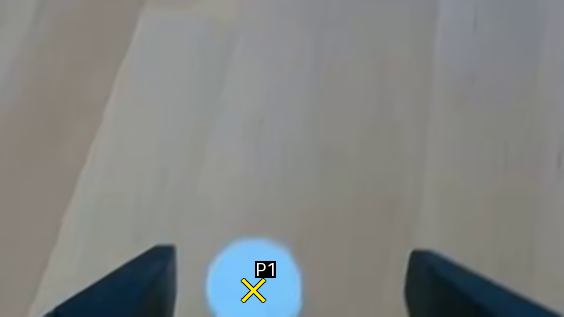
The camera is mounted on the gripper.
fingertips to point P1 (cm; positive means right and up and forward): (-0.8, -2.4, 3.4)
